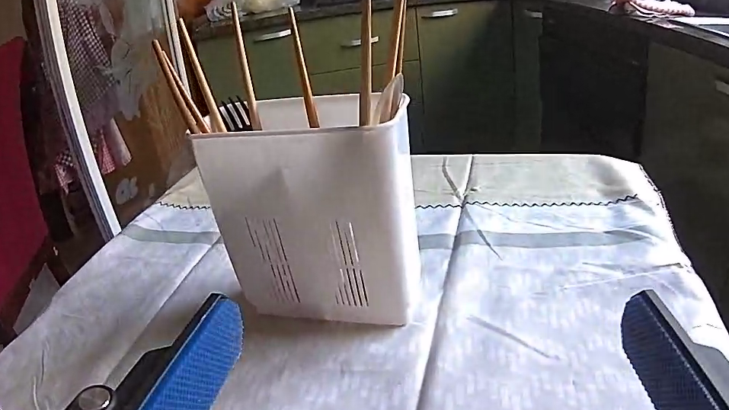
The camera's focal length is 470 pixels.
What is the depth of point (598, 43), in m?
1.24
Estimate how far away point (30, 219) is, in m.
0.96
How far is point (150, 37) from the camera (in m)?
1.24
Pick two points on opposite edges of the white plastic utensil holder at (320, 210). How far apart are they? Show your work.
True span: about 16.8 cm
Edges: (294, 98), (339, 321)
Span in pixels = sqrt((339 - 294)^2 + (321 - 98)^2) = 227 px
